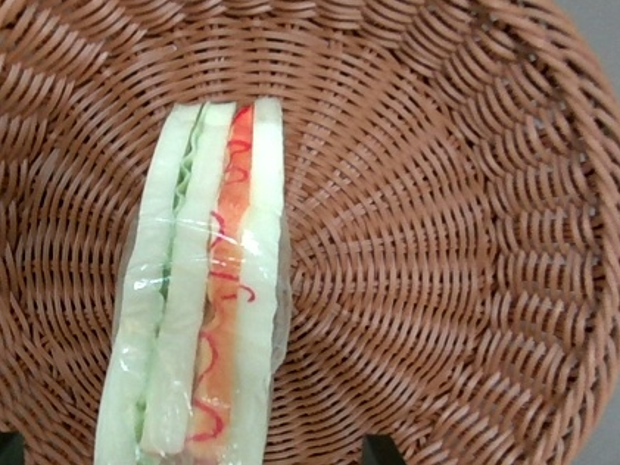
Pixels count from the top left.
Would a small pan to the right move the sandwich at (201, 327) closer to the edge of the picture?
A) yes B) no
A
To bring the sandwich at (201, 327) to the middle of the view, should the image content be dragged left or right?
A) left B) right
B
